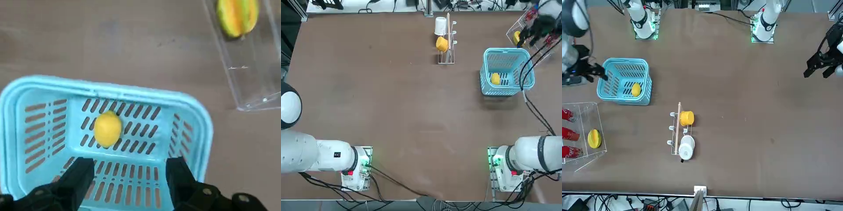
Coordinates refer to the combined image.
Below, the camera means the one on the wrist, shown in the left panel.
how wide the yellow fruit at column 108, row 129 is?
Answer:
0.070 m
